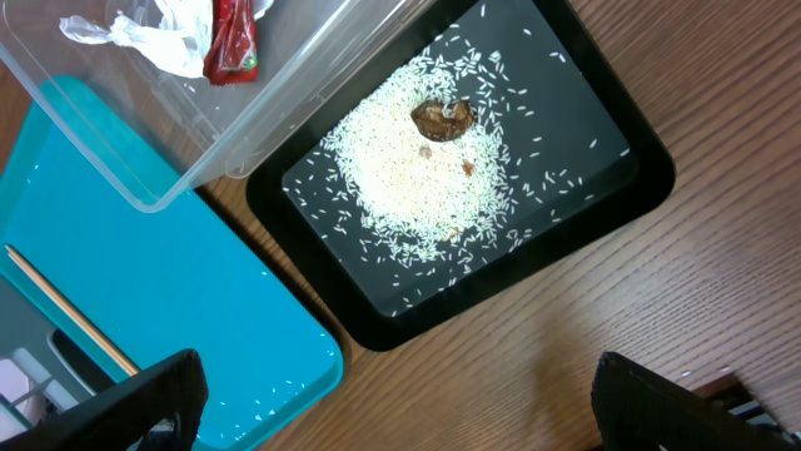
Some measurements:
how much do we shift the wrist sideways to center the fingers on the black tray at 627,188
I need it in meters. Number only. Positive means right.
0.163
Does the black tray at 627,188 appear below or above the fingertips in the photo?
above
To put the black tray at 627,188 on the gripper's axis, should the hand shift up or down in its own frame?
down
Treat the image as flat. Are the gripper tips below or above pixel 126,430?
above
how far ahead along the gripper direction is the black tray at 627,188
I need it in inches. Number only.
8.0
